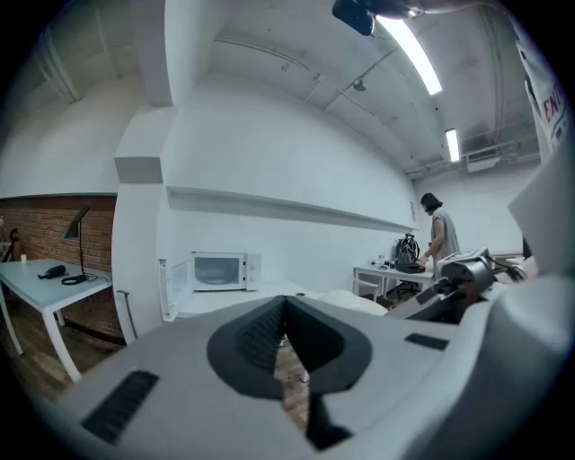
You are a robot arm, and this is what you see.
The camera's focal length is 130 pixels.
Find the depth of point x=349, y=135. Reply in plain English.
Estimated at 1.87 metres.
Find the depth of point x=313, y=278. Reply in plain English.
Estimated at 1.46 metres.
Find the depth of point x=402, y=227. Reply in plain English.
Estimated at 2.62 metres.
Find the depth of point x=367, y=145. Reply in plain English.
Estimated at 2.12 metres.
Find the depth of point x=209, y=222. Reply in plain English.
Estimated at 1.07 metres.
